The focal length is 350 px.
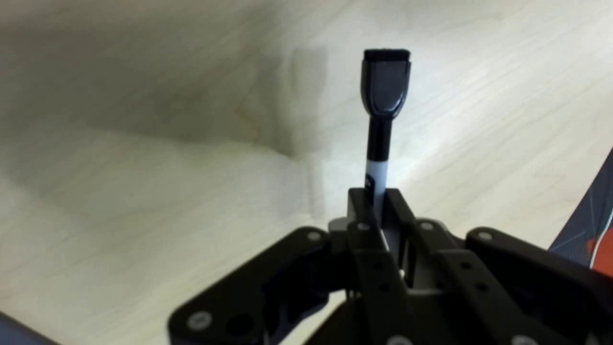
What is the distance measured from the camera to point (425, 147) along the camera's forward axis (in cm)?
23.7

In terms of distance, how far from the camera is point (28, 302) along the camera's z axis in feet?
0.696

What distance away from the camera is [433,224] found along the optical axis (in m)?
0.128

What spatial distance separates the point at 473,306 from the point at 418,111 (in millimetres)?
166

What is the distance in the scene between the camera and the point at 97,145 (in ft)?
0.634

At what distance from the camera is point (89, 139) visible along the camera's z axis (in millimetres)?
191

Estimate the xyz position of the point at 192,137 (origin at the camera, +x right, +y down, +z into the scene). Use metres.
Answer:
(-0.067, -0.021, 0.203)

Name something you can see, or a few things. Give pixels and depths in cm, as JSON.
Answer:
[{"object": "marker", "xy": [379, 139], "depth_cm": 15.3}]

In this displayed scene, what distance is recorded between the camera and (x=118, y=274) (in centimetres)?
21.9

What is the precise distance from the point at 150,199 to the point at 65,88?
72 millimetres

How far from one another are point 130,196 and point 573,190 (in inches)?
12.56

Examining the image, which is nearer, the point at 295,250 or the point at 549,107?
the point at 295,250

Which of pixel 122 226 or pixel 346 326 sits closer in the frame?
pixel 346 326

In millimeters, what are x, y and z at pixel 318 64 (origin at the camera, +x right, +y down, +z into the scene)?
(5, -64, 205)

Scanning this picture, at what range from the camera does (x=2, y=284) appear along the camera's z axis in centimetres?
20.6

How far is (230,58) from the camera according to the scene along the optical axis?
7.63 inches

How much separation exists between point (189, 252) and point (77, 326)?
0.085 meters

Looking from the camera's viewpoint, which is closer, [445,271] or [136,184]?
[445,271]
